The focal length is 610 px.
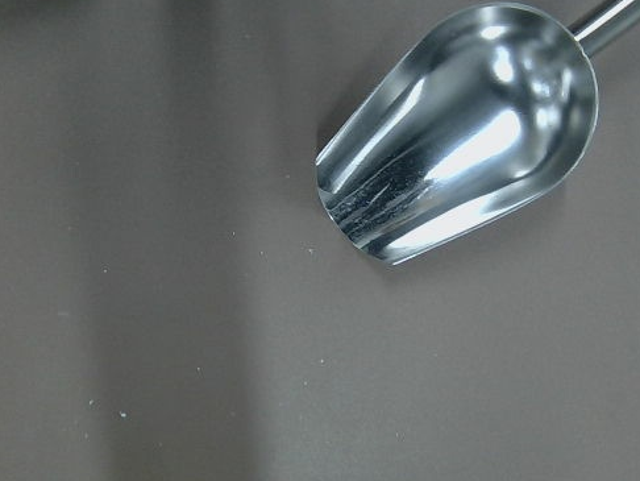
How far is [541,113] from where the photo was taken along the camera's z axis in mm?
302

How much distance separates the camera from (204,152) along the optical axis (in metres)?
0.339

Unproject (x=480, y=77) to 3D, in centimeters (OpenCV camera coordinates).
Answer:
(8.0, -8.2, 30.4)

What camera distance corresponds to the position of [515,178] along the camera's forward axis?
1.014 feet

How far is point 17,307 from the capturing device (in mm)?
350

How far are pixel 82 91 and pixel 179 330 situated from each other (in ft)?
0.459

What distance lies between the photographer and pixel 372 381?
1.127ft

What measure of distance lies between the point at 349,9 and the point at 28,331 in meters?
0.251

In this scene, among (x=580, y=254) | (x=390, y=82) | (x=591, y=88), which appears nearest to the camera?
(x=591, y=88)

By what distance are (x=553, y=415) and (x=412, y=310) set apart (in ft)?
0.336

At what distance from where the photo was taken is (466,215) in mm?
315

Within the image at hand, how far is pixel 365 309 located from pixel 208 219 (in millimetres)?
100

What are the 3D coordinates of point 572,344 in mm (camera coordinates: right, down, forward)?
(143, 59, 337)

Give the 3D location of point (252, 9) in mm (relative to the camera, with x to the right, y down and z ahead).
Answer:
(-36, -123, 332)

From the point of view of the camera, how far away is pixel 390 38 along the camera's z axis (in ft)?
1.082

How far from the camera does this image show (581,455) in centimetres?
34.1

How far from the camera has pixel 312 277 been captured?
0.341 metres

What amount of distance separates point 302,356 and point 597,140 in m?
0.203

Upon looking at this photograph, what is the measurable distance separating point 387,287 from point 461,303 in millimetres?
43

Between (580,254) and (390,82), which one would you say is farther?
(580,254)

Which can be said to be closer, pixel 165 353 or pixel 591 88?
pixel 591 88

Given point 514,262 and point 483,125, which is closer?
point 483,125

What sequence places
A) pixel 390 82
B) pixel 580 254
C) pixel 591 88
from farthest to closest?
pixel 580 254, pixel 390 82, pixel 591 88
